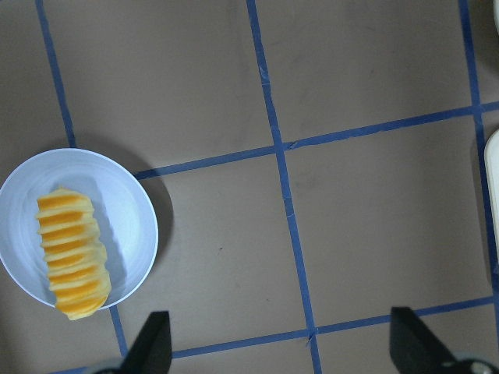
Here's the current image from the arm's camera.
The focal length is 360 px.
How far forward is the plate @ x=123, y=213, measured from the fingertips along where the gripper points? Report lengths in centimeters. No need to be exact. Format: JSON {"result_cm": 29}
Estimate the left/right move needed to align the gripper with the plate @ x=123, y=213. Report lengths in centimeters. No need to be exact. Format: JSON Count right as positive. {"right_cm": -17}
